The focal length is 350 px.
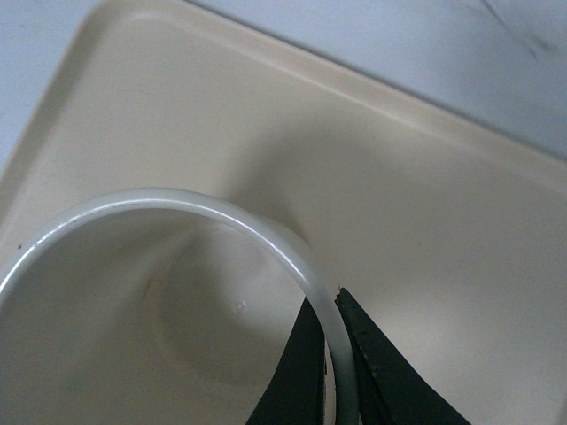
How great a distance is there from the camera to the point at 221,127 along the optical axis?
17.9 centimetres

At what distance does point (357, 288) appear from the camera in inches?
6.58

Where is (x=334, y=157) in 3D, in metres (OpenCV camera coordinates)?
(0.025, -0.029, 0.173)

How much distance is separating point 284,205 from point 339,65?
2.96 inches

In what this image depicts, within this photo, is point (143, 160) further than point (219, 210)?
Yes

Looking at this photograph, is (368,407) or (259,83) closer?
(368,407)

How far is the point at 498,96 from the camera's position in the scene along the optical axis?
6.55 inches

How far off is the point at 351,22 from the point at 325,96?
0.040 meters

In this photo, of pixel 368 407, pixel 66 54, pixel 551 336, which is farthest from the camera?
pixel 66 54

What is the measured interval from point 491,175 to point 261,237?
0.135 metres

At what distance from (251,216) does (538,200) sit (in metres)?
0.149

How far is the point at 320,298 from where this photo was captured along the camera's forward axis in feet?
0.261

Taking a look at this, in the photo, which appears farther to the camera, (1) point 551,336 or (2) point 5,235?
(2) point 5,235

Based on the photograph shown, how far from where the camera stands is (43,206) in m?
0.186

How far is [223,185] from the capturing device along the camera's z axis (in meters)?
0.177

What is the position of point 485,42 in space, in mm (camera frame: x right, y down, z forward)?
(97, -85, 169)

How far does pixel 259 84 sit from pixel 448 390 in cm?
17.3

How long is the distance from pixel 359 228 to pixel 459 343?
0.229 feet

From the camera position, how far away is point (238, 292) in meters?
0.160

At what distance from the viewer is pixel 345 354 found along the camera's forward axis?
0.078 meters

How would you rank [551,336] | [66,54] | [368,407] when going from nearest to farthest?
1. [368,407]
2. [551,336]
3. [66,54]

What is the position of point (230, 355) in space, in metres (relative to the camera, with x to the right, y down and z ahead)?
(-0.024, 0.062, 0.156)

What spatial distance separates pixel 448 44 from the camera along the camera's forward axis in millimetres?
171
